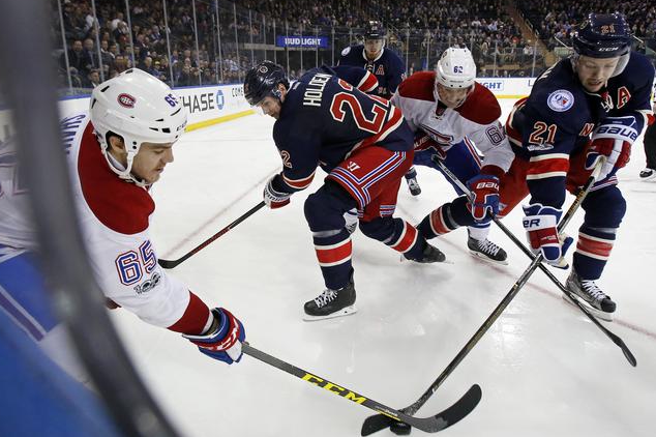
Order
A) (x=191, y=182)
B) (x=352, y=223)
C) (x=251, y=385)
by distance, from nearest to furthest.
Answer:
(x=251, y=385) → (x=352, y=223) → (x=191, y=182)

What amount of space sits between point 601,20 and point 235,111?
24.9 ft

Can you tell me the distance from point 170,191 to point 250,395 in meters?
2.53

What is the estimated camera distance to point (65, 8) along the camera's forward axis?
4.85 meters

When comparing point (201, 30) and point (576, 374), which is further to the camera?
point (201, 30)

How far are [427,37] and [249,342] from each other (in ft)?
36.9

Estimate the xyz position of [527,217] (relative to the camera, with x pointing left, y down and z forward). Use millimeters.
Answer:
(-762, -2, 1768)

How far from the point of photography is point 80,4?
5160mm

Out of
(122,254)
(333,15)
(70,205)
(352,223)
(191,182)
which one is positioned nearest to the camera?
(70,205)

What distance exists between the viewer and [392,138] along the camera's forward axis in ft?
6.56

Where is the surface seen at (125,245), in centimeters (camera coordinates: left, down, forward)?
(46, 6, 106)

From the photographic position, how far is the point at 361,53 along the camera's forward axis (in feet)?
13.4

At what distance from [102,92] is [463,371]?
138cm

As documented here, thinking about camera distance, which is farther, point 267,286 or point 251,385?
point 267,286

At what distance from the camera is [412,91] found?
240cm

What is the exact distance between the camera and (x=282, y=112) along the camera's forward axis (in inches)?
73.5

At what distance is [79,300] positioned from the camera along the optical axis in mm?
211

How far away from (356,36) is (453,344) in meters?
11.2

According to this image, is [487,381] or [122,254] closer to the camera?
[122,254]

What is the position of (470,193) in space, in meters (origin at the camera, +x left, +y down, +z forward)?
(-0.68, -0.12, 2.21)

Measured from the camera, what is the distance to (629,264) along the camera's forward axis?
2.39 metres

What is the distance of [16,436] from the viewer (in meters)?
0.37

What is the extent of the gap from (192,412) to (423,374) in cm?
76
